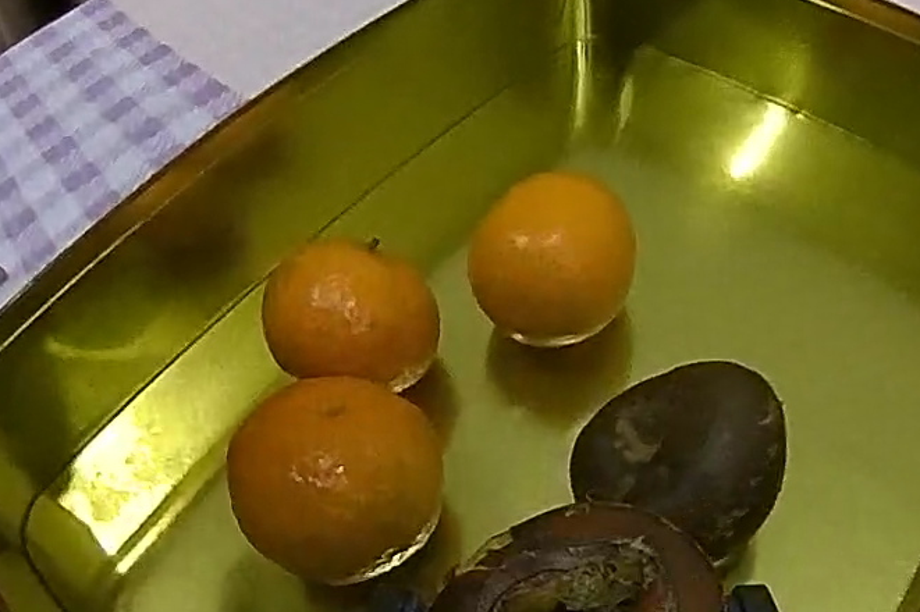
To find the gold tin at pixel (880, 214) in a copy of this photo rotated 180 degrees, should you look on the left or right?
left
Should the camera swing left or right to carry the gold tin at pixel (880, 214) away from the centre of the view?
left
